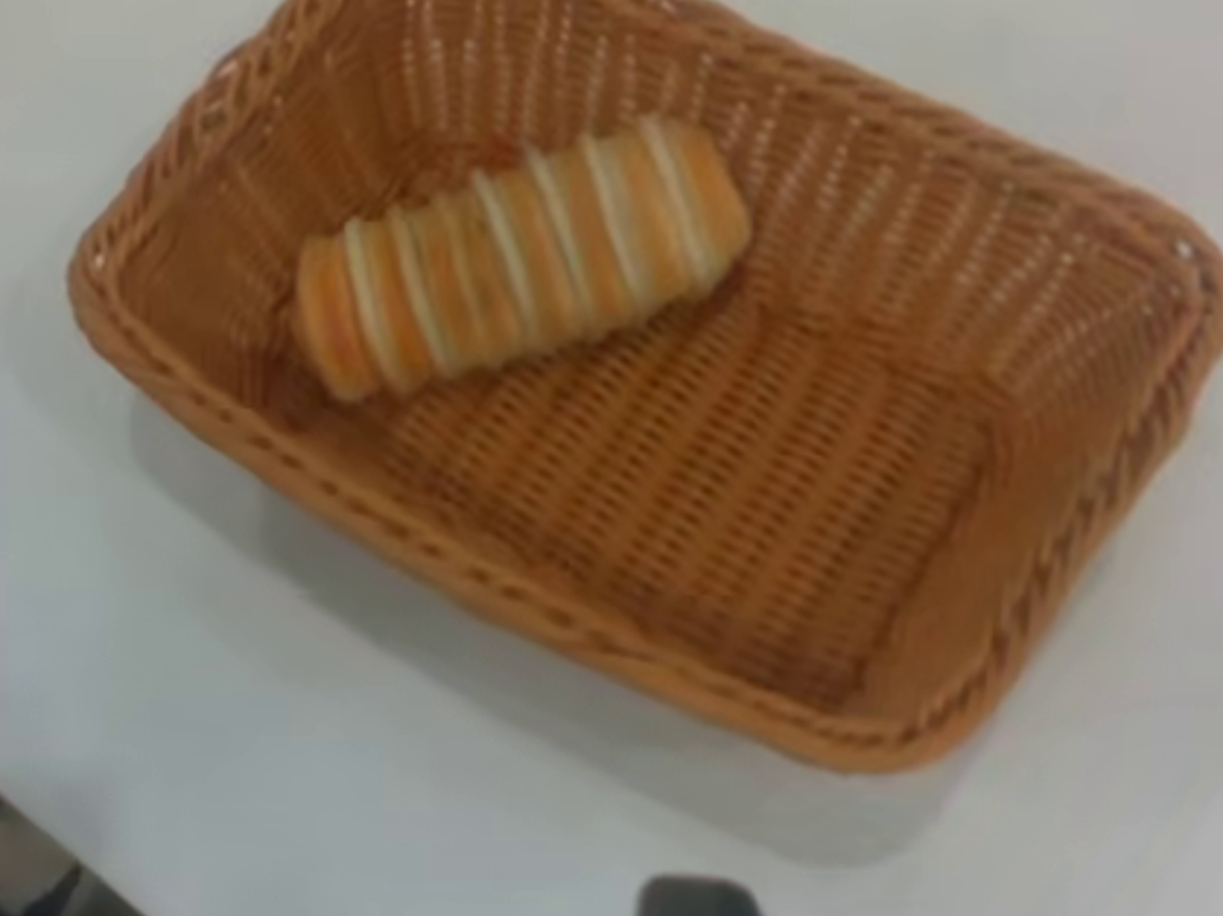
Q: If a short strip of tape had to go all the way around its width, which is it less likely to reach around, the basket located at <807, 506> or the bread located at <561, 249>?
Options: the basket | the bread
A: the basket
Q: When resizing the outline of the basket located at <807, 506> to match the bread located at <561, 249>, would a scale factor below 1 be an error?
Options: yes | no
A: no
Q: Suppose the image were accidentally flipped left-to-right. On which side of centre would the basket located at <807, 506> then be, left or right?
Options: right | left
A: left
